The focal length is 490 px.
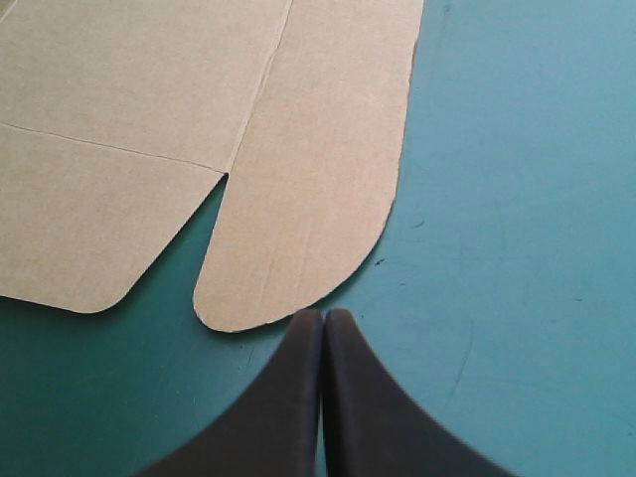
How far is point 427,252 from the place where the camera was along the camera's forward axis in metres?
0.258

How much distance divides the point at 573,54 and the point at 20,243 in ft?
1.154

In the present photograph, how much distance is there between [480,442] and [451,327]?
0.169 ft

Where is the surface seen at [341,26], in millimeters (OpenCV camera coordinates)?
(16, -125, 327)

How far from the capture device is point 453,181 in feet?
0.923

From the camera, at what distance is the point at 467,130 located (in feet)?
0.977

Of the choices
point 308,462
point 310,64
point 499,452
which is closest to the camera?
point 308,462

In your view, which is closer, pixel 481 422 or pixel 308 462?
pixel 308 462

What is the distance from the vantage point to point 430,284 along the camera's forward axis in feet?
0.823

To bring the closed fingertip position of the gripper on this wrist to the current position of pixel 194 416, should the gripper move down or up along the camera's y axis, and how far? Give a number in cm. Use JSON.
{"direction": "down", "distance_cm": 5.7}

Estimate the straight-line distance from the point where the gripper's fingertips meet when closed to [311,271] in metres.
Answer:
0.131

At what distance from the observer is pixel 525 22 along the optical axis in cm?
34.0

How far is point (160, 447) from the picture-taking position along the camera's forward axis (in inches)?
8.35

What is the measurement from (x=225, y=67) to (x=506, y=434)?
254 mm

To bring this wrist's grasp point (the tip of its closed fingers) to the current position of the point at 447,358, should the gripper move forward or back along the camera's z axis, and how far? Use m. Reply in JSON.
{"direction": "forward", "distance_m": 0.113}

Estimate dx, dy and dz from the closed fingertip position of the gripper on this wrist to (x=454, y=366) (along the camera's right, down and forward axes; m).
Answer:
(0.064, 0.039, 0.112)

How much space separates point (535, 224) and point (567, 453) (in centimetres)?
11.2

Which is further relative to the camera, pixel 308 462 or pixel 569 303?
pixel 569 303

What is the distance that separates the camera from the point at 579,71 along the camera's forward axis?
0.317 m

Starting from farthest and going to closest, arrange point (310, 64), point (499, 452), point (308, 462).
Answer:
1. point (310, 64)
2. point (499, 452)
3. point (308, 462)

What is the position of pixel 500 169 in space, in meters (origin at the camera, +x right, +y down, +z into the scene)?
(0.106, -0.026, 0.284)

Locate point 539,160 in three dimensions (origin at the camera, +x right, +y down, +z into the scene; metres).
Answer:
(0.129, -0.032, 0.286)

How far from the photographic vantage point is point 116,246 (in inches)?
10.29

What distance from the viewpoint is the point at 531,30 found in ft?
1.104

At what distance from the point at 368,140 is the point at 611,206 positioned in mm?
137

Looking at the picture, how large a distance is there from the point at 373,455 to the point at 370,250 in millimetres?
195
